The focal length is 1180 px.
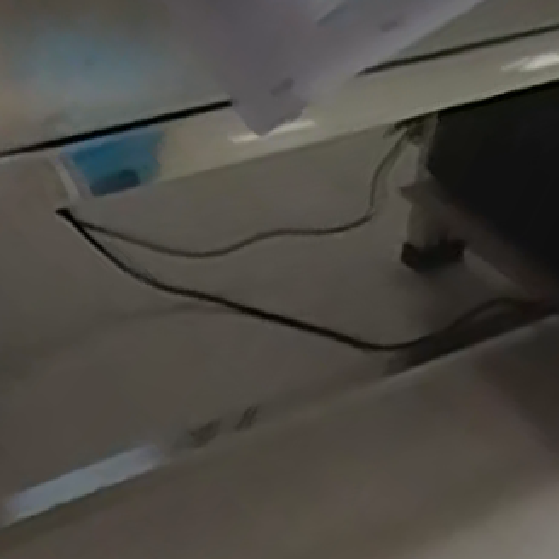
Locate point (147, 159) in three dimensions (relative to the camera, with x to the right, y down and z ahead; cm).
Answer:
(-14.8, -13.5, 131.5)

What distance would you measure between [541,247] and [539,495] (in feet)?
0.797

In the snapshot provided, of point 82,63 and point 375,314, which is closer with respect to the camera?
point 82,63

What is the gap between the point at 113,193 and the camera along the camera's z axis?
1310 millimetres

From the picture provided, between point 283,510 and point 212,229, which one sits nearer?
point 283,510

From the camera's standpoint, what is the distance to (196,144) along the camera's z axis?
1355 millimetres

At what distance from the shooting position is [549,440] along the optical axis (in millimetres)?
1224

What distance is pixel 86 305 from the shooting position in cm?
133.8

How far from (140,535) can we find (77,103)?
2.130ft

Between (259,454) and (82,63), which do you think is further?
(259,454)

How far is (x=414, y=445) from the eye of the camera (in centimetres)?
118.0

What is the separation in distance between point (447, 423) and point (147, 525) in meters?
0.328

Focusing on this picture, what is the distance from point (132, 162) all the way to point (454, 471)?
18.63 inches

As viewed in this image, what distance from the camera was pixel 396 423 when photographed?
118.0cm

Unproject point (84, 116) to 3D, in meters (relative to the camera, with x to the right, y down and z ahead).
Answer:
(-0.078, -0.065, 0.466)

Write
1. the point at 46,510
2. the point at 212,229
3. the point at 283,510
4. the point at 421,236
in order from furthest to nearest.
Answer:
the point at 421,236
the point at 212,229
the point at 283,510
the point at 46,510

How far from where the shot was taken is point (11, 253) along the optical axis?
124.9cm

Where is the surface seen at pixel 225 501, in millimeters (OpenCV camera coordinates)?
(-49, 201, 1087)

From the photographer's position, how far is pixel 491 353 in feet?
4.061

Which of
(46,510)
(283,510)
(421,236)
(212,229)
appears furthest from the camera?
(421,236)

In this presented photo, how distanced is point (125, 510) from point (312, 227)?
0.559 metres

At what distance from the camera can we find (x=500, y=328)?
1273 millimetres

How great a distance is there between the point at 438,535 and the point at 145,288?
1.489ft
